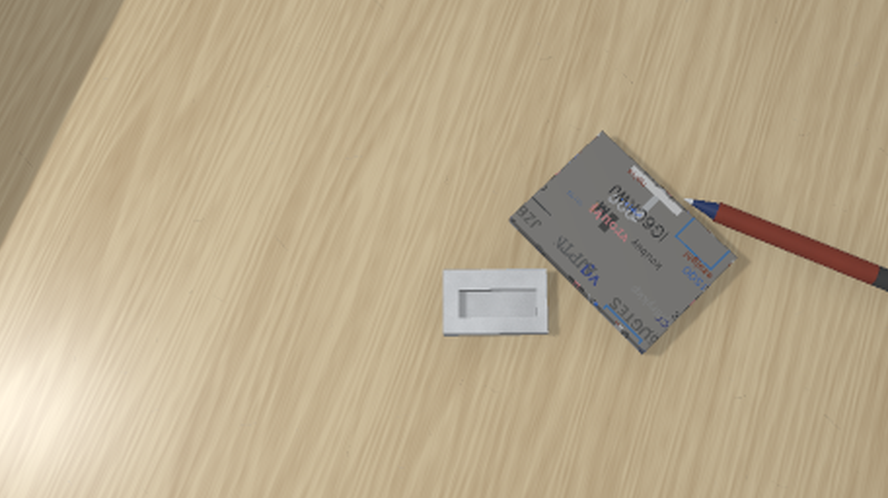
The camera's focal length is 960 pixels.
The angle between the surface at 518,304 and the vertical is 90°.
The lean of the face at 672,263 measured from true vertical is 90°.
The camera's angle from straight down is 14°.
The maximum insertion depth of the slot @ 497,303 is 7 millimetres.
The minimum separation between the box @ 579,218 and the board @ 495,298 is 6 millimetres.
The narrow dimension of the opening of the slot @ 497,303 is 18 millimetres.
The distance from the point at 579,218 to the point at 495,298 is 76 millimetres.
